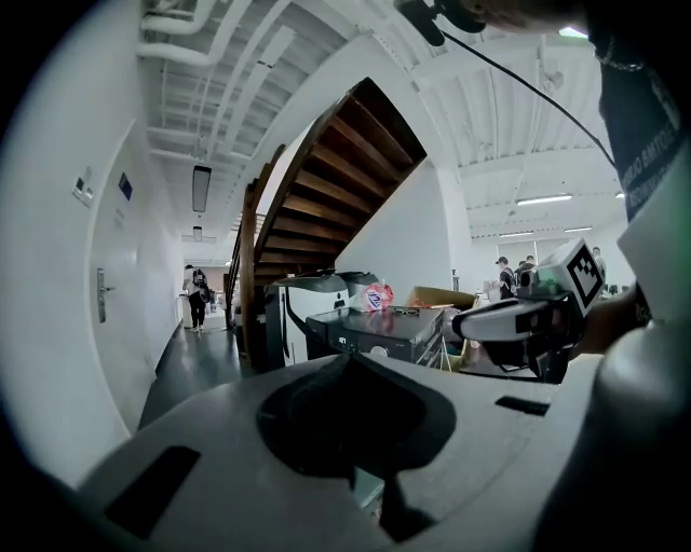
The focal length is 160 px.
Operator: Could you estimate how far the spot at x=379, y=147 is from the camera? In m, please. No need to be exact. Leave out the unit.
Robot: 1.4
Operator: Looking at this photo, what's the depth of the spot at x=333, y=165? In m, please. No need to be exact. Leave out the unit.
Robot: 1.3
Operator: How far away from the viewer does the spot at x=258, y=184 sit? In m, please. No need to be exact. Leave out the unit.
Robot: 1.7
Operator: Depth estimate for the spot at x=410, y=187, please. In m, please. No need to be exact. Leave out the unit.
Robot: 1.8
